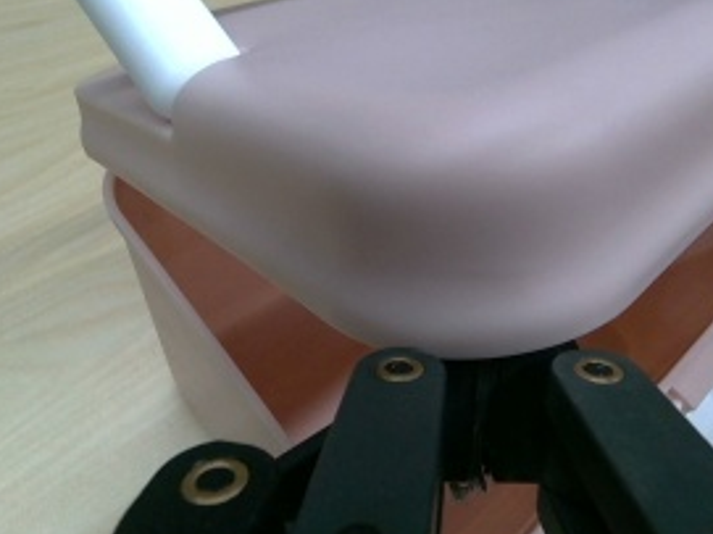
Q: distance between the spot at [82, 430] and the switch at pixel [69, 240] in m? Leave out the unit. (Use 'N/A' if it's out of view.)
N/A
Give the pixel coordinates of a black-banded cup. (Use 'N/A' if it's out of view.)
N/A
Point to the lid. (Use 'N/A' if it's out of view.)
[516, 135]
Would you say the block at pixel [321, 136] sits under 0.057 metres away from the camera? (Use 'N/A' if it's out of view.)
N/A
